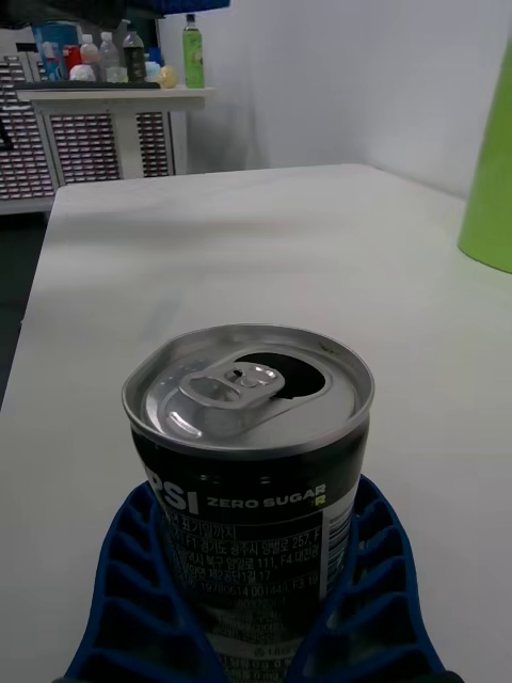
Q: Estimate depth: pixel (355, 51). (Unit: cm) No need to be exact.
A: about 84 centimeters
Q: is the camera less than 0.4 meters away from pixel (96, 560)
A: yes
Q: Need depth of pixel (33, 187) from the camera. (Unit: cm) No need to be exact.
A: about 294 centimeters
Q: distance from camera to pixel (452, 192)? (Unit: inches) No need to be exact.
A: about 27 inches
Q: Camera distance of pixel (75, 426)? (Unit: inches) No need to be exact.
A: about 9 inches
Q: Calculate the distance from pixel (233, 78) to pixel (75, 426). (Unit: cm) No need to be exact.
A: about 172 centimeters
